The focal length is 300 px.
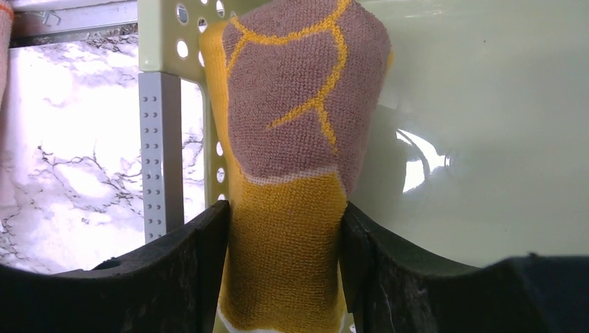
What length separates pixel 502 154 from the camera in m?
0.165

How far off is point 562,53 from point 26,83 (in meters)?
0.360

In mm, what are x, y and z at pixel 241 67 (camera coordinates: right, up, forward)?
(-21, 38, 114)

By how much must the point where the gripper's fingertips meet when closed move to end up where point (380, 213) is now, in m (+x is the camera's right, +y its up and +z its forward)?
(0.058, -0.009, 0.033)

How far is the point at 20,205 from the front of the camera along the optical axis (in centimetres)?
24.8

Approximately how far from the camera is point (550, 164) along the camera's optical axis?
16.0cm

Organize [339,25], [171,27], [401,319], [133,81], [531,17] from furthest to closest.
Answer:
1. [133,81]
2. [531,17]
3. [171,27]
4. [339,25]
5. [401,319]

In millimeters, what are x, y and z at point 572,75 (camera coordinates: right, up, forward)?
(143, 48, 154)

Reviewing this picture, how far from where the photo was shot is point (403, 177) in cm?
17.8

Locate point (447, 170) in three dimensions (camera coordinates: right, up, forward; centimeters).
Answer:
(8.7, -0.1, 17.2)

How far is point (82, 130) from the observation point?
228mm

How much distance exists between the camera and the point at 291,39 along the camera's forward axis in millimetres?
108

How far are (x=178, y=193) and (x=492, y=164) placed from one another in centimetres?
16.5

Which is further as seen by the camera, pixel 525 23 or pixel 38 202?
pixel 38 202

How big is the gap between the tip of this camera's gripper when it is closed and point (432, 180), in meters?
0.090

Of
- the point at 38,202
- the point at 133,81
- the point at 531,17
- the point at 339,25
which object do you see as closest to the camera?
the point at 339,25

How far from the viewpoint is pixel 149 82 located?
0.124 metres

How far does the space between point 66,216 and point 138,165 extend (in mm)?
82

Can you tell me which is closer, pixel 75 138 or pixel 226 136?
pixel 226 136

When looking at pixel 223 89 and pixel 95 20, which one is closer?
pixel 223 89

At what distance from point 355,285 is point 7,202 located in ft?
0.992

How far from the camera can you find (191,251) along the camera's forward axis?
0.301 feet

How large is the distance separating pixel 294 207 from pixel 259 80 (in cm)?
4.9

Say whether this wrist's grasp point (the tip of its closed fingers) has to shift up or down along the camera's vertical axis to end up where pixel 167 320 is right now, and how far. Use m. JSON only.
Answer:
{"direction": "down", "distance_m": 0.019}

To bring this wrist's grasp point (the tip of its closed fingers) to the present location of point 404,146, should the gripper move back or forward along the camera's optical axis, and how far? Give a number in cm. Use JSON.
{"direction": "forward", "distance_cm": 2.7}

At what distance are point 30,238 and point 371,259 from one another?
0.975 ft

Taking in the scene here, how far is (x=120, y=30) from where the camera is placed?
8.45 inches
